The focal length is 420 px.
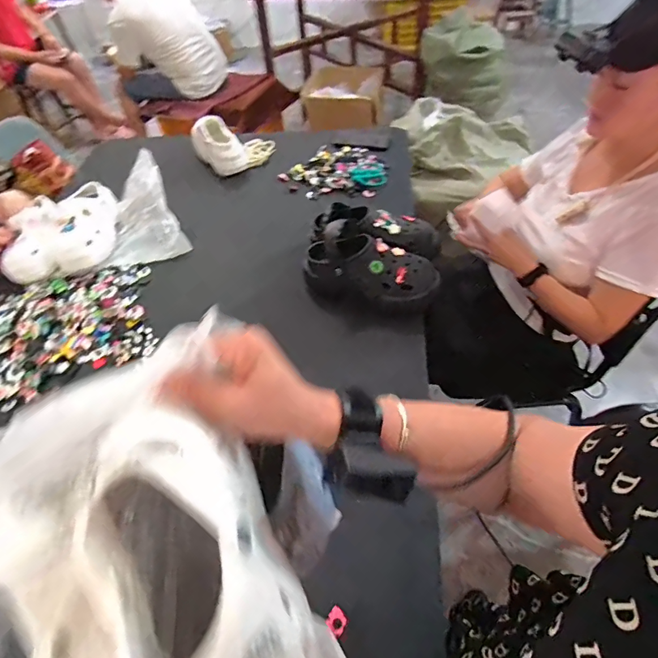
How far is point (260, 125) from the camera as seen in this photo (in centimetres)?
221.6

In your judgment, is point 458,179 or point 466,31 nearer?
point 458,179

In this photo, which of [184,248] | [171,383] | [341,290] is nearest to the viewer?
[171,383]

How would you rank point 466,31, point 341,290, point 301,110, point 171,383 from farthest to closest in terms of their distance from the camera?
point 301,110 → point 466,31 → point 341,290 → point 171,383

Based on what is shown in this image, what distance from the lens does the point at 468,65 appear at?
80.96 inches

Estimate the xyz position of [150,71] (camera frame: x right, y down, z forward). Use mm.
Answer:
(-984, -1420, 2337)

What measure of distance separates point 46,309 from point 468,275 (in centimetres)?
96.6

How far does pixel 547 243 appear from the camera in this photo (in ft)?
3.03

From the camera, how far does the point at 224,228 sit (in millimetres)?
1301

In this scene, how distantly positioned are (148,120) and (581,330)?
8.061ft

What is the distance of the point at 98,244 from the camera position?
3.210 feet

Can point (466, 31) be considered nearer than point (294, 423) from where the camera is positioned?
No

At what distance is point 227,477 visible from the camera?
0.29m

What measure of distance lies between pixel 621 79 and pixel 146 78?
2.44m

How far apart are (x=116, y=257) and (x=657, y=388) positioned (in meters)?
1.90

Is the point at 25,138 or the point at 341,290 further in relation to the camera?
the point at 25,138

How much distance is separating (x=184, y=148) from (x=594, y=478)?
1.29 m

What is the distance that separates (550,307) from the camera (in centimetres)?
96.0

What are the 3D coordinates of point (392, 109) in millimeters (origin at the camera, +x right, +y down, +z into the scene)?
(379, -1304, 2522)

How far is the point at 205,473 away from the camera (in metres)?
0.28

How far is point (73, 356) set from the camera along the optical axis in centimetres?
81.7

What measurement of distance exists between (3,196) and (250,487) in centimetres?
110.1

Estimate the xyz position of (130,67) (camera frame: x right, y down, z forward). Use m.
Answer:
(-1.079, -1.424, 2.308)
